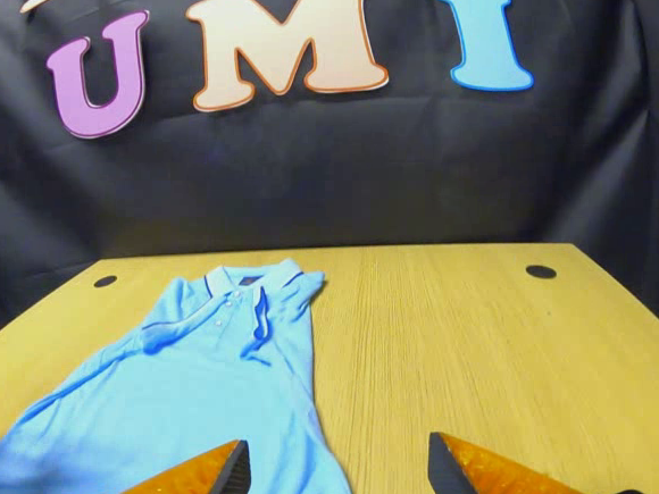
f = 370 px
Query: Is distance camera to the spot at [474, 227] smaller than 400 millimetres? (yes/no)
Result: no
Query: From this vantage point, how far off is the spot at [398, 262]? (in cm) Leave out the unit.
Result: 61.0
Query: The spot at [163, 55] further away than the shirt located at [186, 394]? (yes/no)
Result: yes
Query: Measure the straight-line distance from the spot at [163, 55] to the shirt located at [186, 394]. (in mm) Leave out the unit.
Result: 687
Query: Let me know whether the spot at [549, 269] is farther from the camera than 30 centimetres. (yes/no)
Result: yes
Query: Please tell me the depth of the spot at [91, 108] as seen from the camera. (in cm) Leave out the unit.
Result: 59.0
